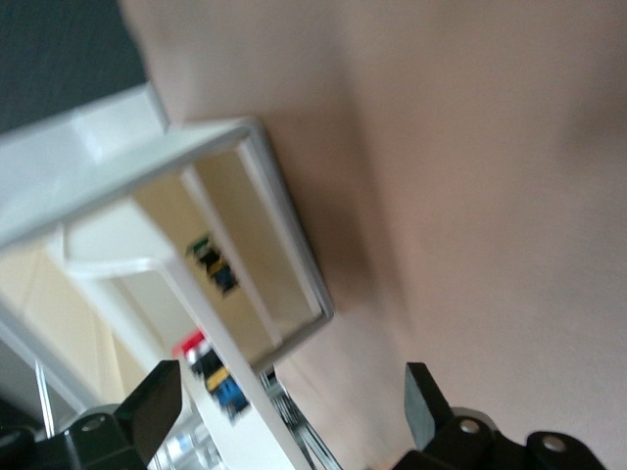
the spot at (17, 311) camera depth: 34.5 cm
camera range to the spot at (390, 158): 25.4 cm
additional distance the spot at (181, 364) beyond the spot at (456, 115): 23.9 cm
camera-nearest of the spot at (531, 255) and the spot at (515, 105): The spot at (515, 105)
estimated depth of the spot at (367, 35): 21.6 cm
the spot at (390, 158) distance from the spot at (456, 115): 6.6 cm
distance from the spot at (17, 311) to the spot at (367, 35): 37.7 cm
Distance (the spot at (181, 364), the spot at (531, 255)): 38.0 cm
